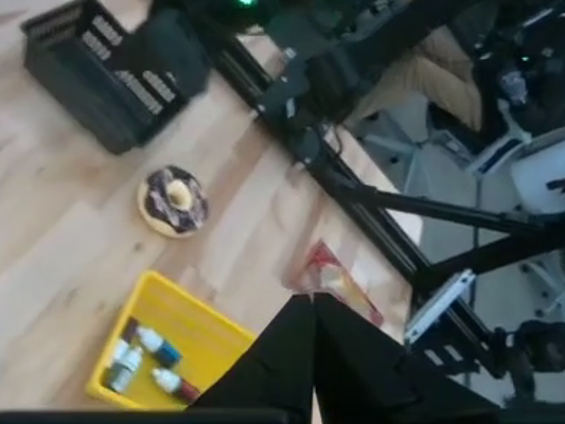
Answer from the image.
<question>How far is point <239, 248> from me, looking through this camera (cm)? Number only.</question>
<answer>58.4</answer>
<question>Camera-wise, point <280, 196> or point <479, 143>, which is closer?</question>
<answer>point <280, 196></answer>
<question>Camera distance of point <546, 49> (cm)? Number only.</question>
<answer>219.7</answer>
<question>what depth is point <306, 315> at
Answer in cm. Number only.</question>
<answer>9.1</answer>
